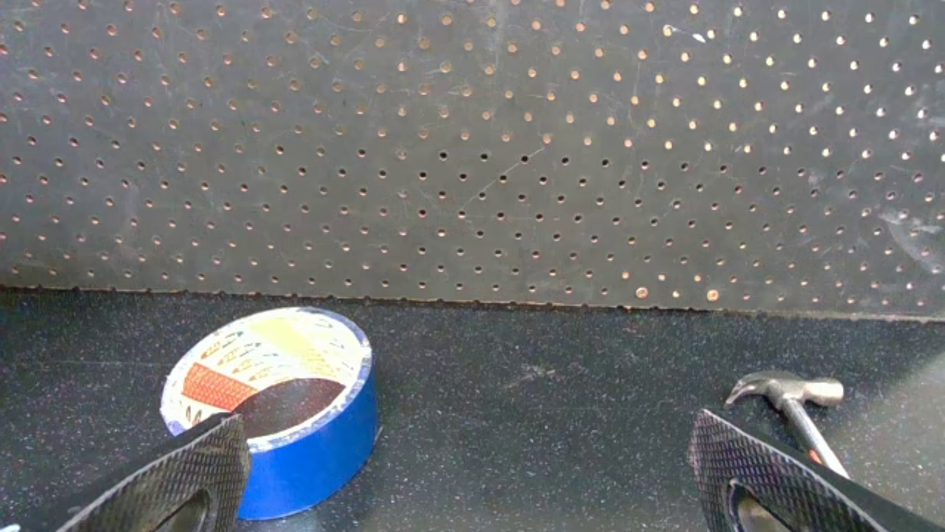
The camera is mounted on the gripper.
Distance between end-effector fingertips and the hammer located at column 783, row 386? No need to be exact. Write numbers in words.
twenty-five centimetres
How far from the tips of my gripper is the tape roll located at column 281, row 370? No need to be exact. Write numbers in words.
twenty centimetres
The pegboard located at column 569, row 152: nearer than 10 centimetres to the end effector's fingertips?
no
